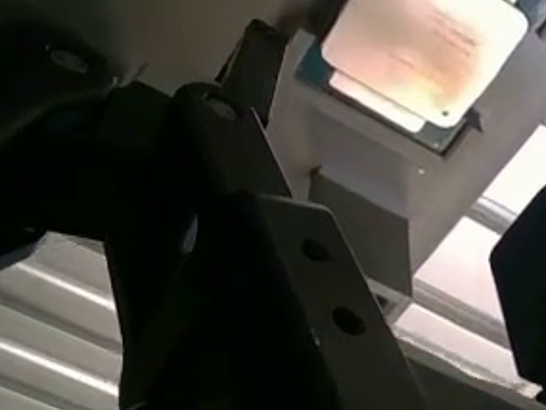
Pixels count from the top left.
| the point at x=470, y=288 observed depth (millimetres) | 256 |
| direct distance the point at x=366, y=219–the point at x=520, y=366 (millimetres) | 97 |
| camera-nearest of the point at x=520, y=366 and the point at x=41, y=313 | point at x=520, y=366 |
